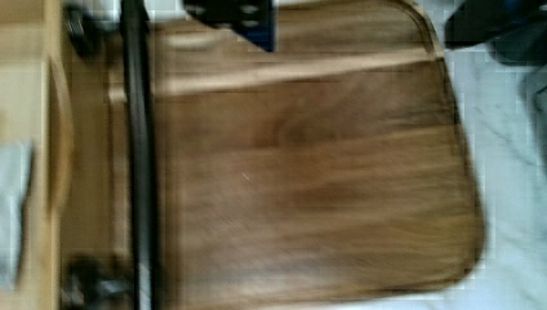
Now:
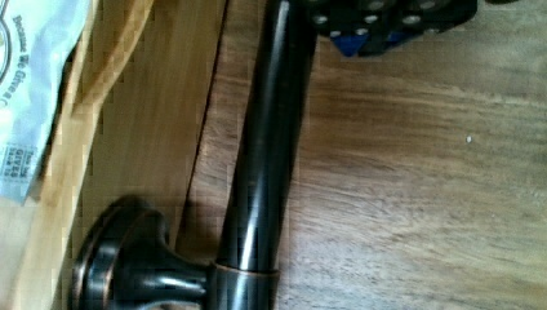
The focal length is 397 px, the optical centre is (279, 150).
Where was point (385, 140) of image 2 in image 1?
[204, 191]
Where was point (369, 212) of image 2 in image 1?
[206, 232]
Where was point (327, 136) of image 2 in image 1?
[173, 199]
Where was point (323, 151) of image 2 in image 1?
[173, 208]
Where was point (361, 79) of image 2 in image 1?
[184, 163]
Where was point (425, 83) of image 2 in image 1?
[217, 155]
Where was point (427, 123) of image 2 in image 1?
[224, 175]
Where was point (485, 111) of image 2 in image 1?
[250, 160]
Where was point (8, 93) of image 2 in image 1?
out of view
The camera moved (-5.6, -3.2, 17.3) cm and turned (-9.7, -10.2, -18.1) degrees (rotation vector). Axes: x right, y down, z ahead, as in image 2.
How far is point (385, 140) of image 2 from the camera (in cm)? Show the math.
Same point in image 1: (204, 191)
Lens distortion: small
With the camera's turn undone = (204, 191) rotated by (9.7, 10.2, 18.1) degrees = (276, 111)
Parallax in x = 276 - 385 = -109 px
Pixels from centre = 276 - 279 = -3 px
Depth = (focal length * move right - pixels from centre * move ahead) / parallax = (397 * (-5.6) - (-3) * 17.3) / (-109) = (-2223.2 - (-51.9)) / (-109) = -2171.3 / (-109) = 19.9 cm
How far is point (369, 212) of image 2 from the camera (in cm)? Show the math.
Same point in image 1: (206, 232)
Lens distortion: small
With the camera's turn undone = (206, 232) rotated by (9.7, 10.2, 18.1) degrees = (266, 149)
Parallax in x = 266 - 369 = -103 px
Pixels from centre = 266 - 279 = -13 px
Depth = (focal length * move right - pixels from centre * move ahead) / parallax = (397 * (-5.6) - (-13) * 17.3) / (-103) = (-2223.2 - (-224.9)) / (-103) = -1998.3 / (-103) = 19.4 cm
